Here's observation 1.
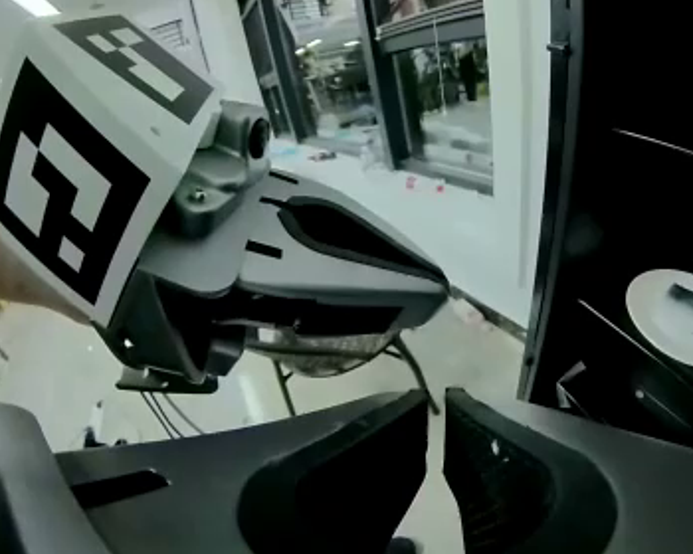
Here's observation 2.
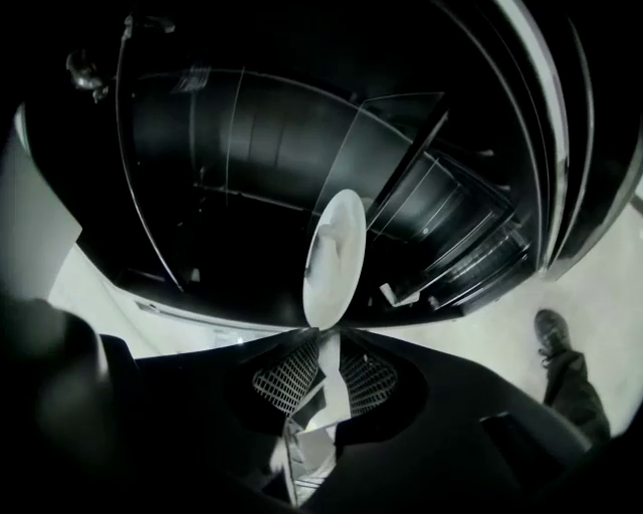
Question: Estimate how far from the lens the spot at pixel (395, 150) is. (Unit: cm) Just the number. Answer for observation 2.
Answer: 28.5

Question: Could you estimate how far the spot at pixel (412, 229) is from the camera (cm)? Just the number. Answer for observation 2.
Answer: 47.0

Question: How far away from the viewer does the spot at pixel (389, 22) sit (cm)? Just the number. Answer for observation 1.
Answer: 112.3

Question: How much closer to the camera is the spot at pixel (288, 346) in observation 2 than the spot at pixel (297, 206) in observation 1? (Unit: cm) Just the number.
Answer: 6.7

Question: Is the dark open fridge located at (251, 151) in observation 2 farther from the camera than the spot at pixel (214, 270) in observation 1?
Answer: Yes

